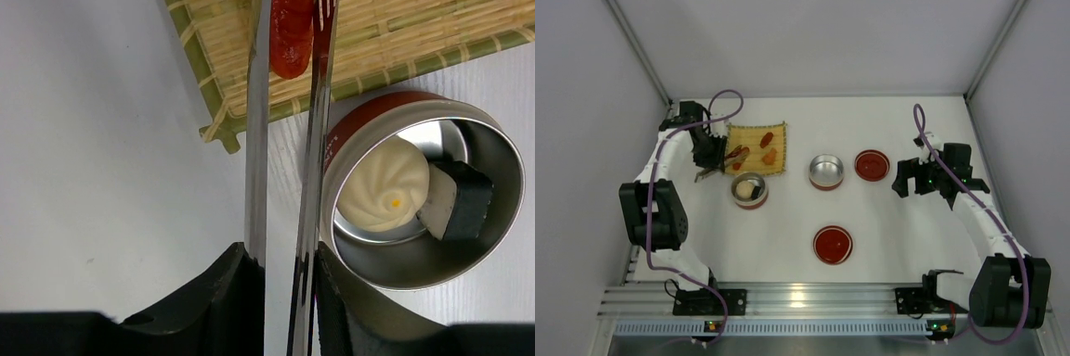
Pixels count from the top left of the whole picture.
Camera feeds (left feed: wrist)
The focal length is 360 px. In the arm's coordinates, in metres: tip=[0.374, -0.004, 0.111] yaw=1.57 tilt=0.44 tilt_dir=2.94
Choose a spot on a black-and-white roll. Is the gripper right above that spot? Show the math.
Black-and-white roll: pixel (457, 198)
Where the gripper would land: (266, 170)
Gap right in the image ≈ 0.106 m
Gap up in the image ≈ -0.004 m
Image right, in the arm's axes = (cos(yaw), sin(yaw)) = (cos(1.57), sin(1.57)) = (0.001, 1.000)
Image up, in the arm's axes = (-sin(yaw), cos(yaw)) = (-1.000, 0.001)
Move = gap right * image right + gap up * image up = 0.106 * (0.001, 1.000) + (-0.004) * (-1.000, 0.001) = (0.004, 0.106) m
New position = tip + move = (0.374, -0.004) + (0.004, 0.106) = (0.378, 0.102) m
Distance to move = sqrt(0.004^2 + 0.106^2) = 0.106 m
Lined up (within 0.02 m)? 0.106 >= 0.02, so no
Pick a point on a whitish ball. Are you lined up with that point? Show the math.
Whitish ball: pixel (383, 189)
Where the gripper would land: (266, 170)
Gap right in the image ≈ 0.063 m
Gap up in the image ≈ 0.002 m
Image right, in the arm's axes = (cos(yaw), sin(yaw)) = (cos(1.57), sin(1.57)) = (0.001, 1.000)
Image up, in the arm's axes = (-sin(yaw), cos(yaw)) = (-1.000, 0.001)
Move = gap right * image right + gap up * image up = 0.063 * (0.001, 1.000) + 0.002 * (-1.000, 0.001) = (-0.002, 0.063) m
New position = tip + move = (0.374, -0.004) + (-0.002, 0.063) = (0.372, 0.059) m
Distance to move = sqrt((-0.002)^2 + 0.063^2) = 0.063 m
Lined up (within 0.02 m)? 0.063 >= 0.02, so no
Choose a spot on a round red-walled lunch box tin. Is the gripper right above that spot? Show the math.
Round red-walled lunch box tin: pixel (411, 275)
Where the gripper would land: (266, 170)
Gap right in the image ≈ 0.090 m
Gap up in the image ≈ -0.061 m
Image right, in the arm's axes = (cos(yaw), sin(yaw)) = (cos(1.57), sin(1.57)) = (0.001, 1.000)
Image up, in the arm's axes = (-sin(yaw), cos(yaw)) = (-1.000, 0.001)
Move = gap right * image right + gap up * image up = 0.090 * (0.001, 1.000) + (-0.061) * (-1.000, 0.001) = (0.061, 0.090) m
New position = tip + move = (0.374, -0.004) + (0.061, 0.090) = (0.435, 0.086) m
Distance to move = sqrt(0.061^2 + 0.090^2) = 0.109 m
Lined up (within 0.02 m)? 0.109 >= 0.02, so no
